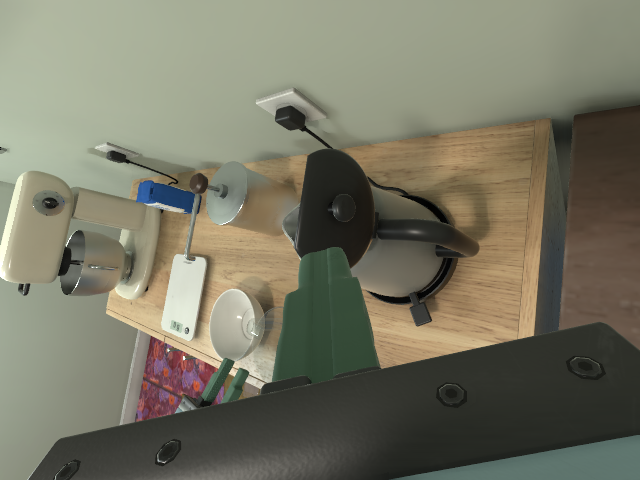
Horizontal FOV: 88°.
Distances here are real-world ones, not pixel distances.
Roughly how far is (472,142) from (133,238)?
1.070 meters

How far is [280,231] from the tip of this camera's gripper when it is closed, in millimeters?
579

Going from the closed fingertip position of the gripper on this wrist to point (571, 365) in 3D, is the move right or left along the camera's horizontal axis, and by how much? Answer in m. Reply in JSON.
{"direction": "right", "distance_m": 0.037}

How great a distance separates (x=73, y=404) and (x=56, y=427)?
146 mm

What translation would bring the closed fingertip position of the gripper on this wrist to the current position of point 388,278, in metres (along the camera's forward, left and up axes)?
(0.275, -0.085, -0.036)

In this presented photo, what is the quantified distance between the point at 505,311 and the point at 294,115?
41.8 cm

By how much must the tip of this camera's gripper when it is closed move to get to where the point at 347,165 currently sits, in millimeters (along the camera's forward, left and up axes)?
(163, -23, 84)

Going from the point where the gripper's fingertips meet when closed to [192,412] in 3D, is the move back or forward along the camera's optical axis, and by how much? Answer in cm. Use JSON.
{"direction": "back", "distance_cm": 8.6}

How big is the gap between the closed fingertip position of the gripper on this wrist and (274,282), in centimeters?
59.6

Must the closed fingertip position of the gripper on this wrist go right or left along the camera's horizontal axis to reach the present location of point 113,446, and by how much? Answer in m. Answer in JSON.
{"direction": "left", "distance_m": 0.043}

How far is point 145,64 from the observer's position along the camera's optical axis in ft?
1.573

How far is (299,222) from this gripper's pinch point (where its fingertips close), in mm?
135

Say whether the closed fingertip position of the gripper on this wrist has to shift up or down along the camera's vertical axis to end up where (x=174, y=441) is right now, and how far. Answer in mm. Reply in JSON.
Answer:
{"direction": "down", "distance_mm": 24}

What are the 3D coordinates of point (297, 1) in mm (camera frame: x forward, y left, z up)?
(328, 22, 235)

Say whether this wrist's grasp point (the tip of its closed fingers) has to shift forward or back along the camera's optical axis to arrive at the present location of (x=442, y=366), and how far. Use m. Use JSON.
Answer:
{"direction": "back", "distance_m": 0.093}

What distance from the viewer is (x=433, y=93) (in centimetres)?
44.8

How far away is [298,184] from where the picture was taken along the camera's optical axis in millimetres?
740

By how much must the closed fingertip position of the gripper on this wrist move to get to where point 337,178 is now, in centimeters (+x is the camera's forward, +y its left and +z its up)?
(15.1, -1.3, 6.9)

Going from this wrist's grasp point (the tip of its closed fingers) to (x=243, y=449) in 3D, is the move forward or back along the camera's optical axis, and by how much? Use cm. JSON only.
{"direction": "back", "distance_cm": 9.6}

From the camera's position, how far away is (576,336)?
0.187 ft
